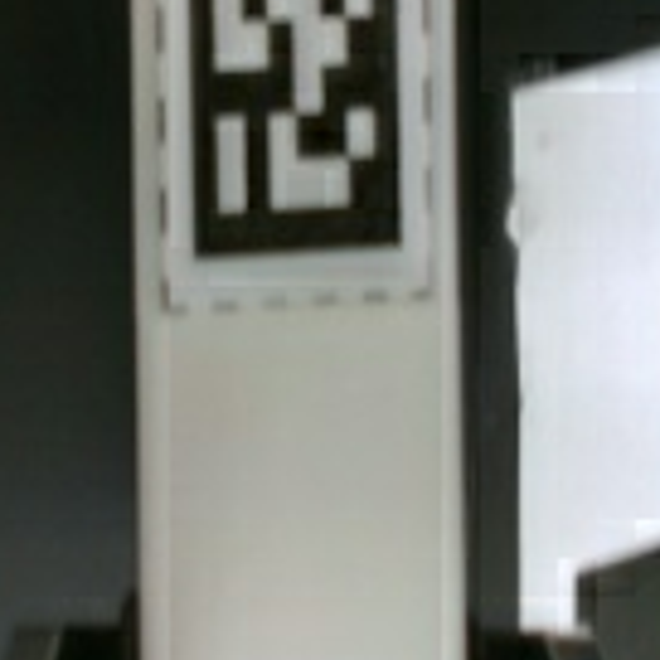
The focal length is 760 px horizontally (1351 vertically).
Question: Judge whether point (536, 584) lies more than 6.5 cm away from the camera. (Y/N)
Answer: Y

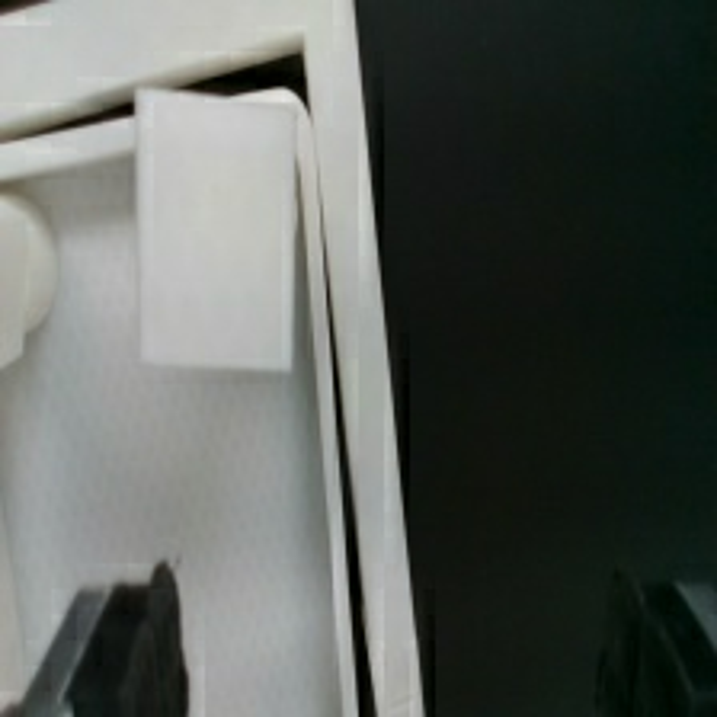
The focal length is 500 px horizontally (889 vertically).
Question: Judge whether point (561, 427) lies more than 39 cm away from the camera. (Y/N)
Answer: N

